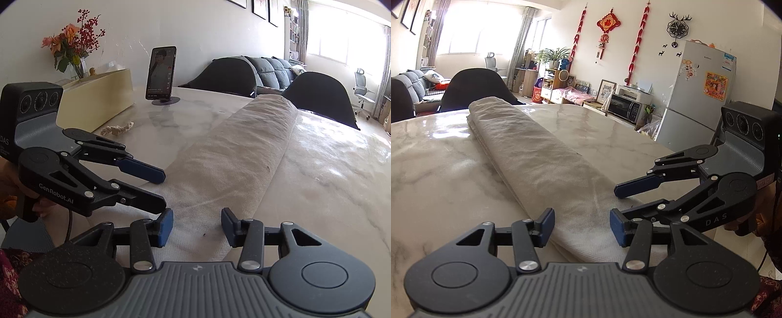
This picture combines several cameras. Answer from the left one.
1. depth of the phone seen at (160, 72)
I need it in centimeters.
Somewhere near 45.7 centimeters.
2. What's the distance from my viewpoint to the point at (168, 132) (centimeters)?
The camera is 35.2 centimeters from the point at (168, 132).
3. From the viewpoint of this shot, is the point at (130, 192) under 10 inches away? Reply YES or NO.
YES.
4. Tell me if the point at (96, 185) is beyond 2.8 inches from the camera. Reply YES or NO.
YES.
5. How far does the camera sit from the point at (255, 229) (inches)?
Roughly 3.6 inches.
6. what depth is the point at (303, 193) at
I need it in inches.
Depth: 8.0 inches.
